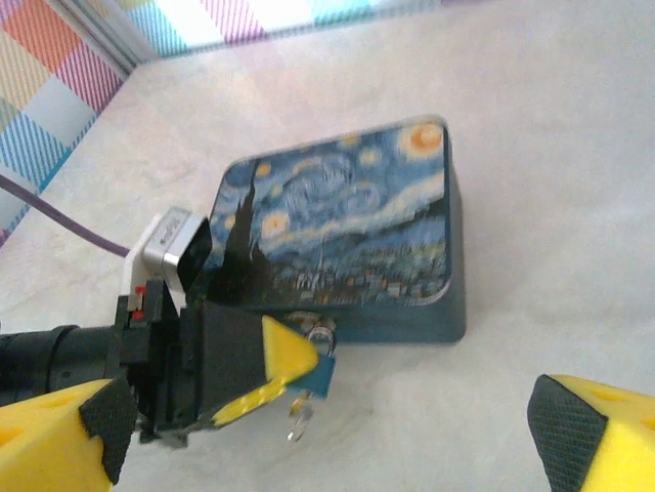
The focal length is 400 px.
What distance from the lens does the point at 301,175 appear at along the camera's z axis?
28.2 cm

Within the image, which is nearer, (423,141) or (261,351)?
(261,351)

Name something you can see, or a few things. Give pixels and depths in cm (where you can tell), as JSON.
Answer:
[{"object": "small blue padlock", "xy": [324, 376], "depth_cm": 22.8}, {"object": "key", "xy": [299, 418]}, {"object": "painted tin", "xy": [348, 227], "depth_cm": 24.1}]

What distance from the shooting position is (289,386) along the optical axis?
224 millimetres

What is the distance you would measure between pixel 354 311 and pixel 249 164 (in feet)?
0.512

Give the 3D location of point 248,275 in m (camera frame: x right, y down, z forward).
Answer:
(-0.047, 0.018, 0.256)

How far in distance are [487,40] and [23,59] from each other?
699 millimetres

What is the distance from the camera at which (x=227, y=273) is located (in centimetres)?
26.5

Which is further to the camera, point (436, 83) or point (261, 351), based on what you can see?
point (436, 83)

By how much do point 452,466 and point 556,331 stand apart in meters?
0.099

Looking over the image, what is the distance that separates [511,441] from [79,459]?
216mm

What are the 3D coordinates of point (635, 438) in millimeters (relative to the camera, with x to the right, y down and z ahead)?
(50, 30, 63)

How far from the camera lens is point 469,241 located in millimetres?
288

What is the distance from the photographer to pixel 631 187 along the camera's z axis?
25.9 centimetres

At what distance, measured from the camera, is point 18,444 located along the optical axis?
6.5cm

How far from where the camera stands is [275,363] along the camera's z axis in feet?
0.691

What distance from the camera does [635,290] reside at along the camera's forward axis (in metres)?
0.229

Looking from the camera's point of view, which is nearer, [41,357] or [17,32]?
[41,357]
